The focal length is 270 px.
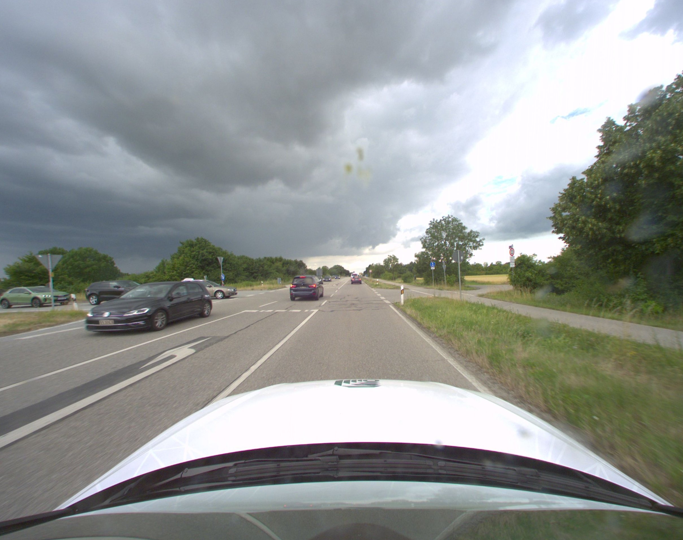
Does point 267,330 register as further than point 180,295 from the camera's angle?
No

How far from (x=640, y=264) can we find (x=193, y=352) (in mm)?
16996

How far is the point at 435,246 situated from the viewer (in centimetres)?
3304

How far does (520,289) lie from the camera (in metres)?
18.8

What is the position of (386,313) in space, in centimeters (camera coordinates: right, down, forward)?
(184, 174, 1105)

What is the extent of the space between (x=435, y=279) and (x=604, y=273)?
76.4 feet

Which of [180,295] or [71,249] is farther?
[71,249]

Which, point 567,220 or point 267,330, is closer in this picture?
point 267,330

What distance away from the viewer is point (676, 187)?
8.04 metres

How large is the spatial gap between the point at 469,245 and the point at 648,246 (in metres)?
22.8

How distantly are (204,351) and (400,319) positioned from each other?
20.2 feet

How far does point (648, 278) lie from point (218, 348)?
50.1 feet

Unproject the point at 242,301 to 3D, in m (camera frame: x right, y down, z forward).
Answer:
(-6.25, 2.01, 17.66)

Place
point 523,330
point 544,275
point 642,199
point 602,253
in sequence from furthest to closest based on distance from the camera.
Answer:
point 544,275, point 602,253, point 642,199, point 523,330

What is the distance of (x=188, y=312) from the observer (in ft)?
31.9

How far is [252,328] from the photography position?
831 centimetres

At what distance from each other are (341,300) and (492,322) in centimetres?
1079

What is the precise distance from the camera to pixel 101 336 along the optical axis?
25.2ft

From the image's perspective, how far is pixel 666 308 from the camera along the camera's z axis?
31.7 ft

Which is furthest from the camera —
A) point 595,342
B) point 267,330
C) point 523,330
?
point 267,330

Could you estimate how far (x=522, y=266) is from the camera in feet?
61.5

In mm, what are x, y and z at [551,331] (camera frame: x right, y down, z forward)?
(4766, 1377, 5997)

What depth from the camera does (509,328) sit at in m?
6.47
